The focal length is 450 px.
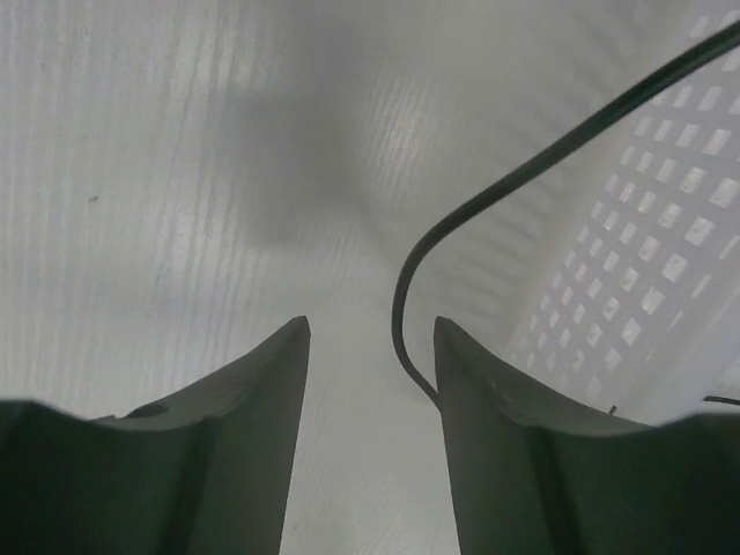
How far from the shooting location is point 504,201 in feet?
0.619

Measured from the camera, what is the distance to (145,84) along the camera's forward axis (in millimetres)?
148

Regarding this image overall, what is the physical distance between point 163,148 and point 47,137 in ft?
0.119

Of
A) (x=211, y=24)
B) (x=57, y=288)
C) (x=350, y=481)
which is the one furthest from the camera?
(x=350, y=481)

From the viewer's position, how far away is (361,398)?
224 mm

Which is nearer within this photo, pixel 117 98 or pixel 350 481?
pixel 117 98

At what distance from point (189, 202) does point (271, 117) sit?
0.044 metres

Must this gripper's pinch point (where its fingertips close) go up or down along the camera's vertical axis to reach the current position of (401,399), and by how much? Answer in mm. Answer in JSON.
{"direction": "down", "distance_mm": 41}

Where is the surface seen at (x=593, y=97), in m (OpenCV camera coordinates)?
(0.087, -0.073, 0.175)

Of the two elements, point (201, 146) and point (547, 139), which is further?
point (547, 139)

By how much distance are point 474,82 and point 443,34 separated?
20 mm

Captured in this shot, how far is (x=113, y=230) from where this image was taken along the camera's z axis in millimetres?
167

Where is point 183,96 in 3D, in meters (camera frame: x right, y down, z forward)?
(-0.064, -0.063, 0.152)

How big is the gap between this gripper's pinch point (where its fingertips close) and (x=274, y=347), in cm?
4.0

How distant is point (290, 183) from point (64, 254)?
89 millimetres

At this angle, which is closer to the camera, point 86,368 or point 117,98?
point 117,98

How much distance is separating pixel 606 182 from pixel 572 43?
0.055 meters

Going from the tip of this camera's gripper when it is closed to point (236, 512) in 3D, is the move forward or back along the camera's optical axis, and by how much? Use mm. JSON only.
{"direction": "back", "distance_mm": 73}

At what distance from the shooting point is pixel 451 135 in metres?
0.173

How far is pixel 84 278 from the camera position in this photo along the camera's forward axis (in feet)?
0.568

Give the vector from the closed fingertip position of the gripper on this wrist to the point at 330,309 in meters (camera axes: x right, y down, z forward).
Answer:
(-0.017, -0.006, 0.049)

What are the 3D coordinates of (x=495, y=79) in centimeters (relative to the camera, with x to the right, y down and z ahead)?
(4.6, -7.6, 16.6)

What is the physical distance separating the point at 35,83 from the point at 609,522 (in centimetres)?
18.6

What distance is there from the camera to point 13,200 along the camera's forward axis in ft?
0.514

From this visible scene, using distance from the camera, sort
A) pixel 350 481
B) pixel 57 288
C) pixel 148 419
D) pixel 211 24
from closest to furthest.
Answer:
pixel 148 419 → pixel 211 24 → pixel 57 288 → pixel 350 481

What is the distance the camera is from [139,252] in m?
0.172

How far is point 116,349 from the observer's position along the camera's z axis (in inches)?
7.44
